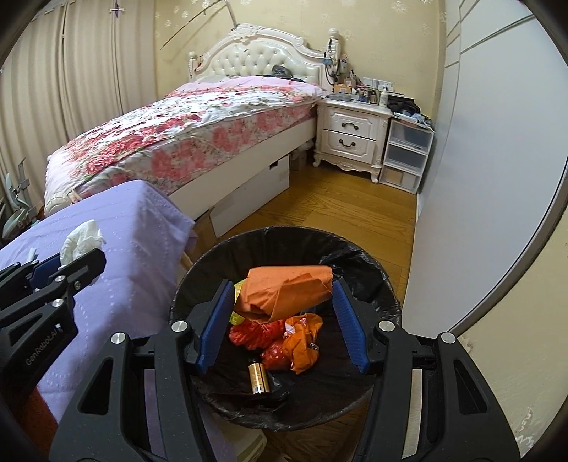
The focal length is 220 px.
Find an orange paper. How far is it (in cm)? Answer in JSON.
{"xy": [273, 292], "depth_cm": 10.7}
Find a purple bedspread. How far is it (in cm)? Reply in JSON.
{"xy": [146, 233], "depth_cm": 25.1}
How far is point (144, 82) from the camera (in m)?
1.989
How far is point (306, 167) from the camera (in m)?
1.691
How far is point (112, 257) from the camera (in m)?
0.183
